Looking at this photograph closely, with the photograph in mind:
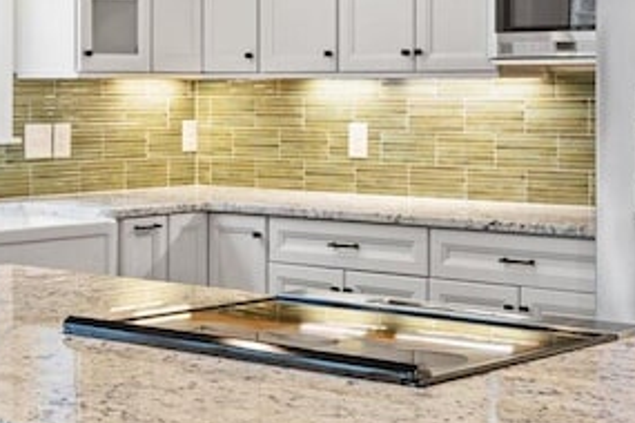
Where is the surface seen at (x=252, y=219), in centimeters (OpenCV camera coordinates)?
(-22, 3, 533)

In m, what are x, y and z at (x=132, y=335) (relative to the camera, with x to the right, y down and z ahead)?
(-0.27, 0.18, 2.29)

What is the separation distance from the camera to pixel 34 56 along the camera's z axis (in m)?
5.46

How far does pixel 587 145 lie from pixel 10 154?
202 cm

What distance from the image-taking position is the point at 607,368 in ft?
7.11

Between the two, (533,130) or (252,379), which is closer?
(252,379)

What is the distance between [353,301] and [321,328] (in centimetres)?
28

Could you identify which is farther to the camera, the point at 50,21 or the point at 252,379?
the point at 50,21

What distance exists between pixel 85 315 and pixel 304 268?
8.84 ft

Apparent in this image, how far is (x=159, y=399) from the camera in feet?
6.18

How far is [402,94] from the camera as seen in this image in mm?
5715

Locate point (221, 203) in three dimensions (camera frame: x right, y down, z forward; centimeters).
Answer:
(-33, -3, 540)

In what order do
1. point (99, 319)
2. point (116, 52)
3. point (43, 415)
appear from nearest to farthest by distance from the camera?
1. point (43, 415)
2. point (99, 319)
3. point (116, 52)

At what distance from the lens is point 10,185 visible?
5525 millimetres

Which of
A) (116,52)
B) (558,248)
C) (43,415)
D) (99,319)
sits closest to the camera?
(43,415)

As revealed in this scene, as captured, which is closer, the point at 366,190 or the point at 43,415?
the point at 43,415

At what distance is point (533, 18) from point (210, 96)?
184 cm

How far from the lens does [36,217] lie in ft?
16.6

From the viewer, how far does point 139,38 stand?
5.54 metres

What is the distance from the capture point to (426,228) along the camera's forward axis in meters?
4.90

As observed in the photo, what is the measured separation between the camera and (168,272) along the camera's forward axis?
5308mm

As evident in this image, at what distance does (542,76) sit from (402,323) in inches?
117

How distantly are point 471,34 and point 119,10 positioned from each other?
1.28m
